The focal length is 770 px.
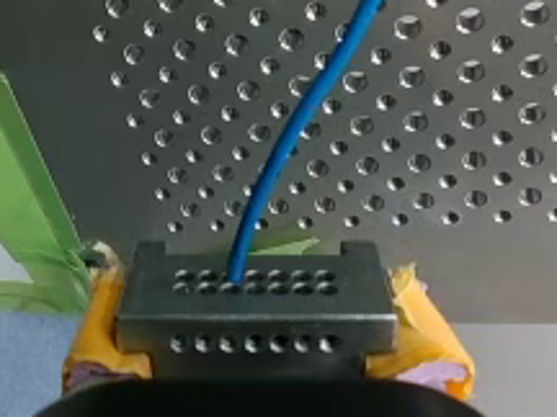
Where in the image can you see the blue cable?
(336, 63)

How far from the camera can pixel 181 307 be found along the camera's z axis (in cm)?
9.9

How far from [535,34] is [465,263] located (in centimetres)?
11.5

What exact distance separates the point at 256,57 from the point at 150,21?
41mm

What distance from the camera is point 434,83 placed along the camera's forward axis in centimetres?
28.3

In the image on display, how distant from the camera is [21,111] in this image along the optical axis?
32.0 cm

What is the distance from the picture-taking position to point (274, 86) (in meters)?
0.29

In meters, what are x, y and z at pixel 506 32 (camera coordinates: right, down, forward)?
(0.077, -0.060, 0.265)

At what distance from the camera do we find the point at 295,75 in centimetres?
28.8

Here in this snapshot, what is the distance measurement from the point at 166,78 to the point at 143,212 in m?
0.08

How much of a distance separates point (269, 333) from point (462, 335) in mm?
321

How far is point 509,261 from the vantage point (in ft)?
1.11

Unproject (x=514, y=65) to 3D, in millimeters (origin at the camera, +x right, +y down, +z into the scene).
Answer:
(82, -50, 273)

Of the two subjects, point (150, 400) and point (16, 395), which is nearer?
point (150, 400)

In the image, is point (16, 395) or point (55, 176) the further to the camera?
point (16, 395)

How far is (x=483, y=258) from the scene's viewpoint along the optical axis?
34.1cm

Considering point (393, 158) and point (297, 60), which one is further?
point (393, 158)

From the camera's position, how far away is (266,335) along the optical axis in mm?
98
